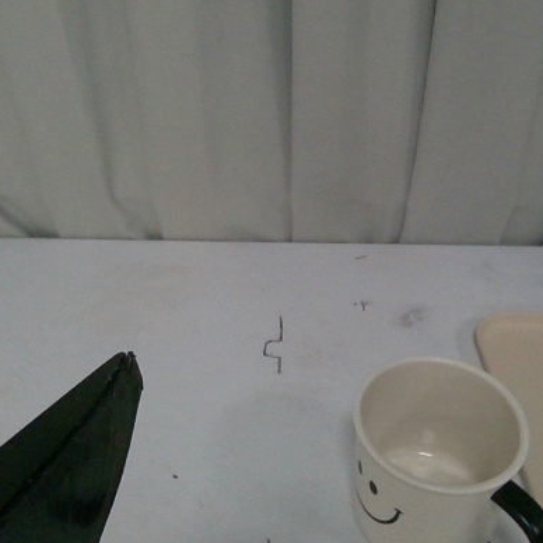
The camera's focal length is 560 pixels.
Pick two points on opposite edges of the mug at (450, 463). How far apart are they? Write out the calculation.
Real size ≈ 8.6 cm
Opposite edges: (356, 463), (522, 463)
Size in pixels = 522 − 356 = 166 px
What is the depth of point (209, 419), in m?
0.410
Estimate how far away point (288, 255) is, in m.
0.599
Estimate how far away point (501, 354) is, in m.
0.471
